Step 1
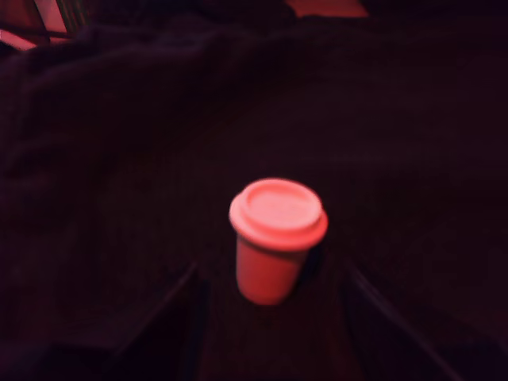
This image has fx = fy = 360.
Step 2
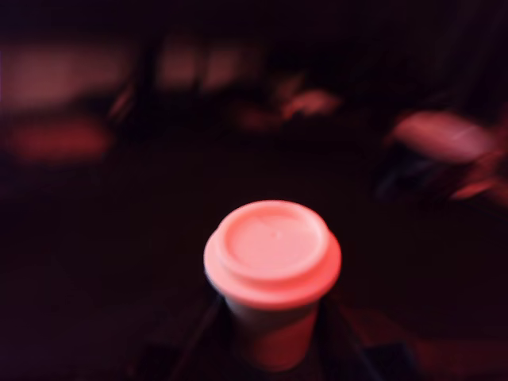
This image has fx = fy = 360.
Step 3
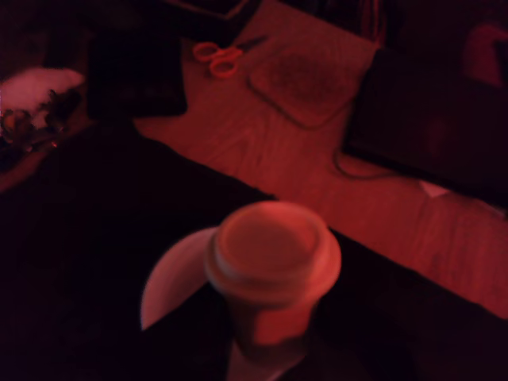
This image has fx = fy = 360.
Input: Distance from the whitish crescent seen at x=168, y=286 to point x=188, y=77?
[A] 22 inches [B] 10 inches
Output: [B]
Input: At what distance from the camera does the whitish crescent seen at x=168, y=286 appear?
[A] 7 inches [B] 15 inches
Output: [A]
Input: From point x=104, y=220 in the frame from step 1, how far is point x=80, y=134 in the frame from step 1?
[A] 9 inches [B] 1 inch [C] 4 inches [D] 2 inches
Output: [D]
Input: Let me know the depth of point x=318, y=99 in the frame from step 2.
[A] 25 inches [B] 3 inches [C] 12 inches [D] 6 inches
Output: [A]
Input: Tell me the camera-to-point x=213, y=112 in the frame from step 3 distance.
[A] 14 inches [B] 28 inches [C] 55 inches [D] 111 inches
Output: [A]
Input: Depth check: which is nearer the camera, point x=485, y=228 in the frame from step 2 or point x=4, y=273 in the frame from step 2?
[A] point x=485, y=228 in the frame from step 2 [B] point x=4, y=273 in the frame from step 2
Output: [B]
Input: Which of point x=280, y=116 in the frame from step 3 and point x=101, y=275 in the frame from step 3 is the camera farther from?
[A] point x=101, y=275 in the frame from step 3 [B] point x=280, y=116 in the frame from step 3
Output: [B]
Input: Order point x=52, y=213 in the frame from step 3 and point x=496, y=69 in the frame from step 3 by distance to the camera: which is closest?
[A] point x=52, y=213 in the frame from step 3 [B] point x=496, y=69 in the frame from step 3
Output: [A]
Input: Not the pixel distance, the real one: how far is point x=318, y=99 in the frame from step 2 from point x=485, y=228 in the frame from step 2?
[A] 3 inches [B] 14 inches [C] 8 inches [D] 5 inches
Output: [B]
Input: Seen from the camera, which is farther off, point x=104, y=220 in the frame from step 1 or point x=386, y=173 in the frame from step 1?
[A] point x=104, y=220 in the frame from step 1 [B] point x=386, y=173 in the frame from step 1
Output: [B]
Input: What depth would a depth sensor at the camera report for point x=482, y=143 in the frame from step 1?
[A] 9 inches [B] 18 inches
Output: [A]
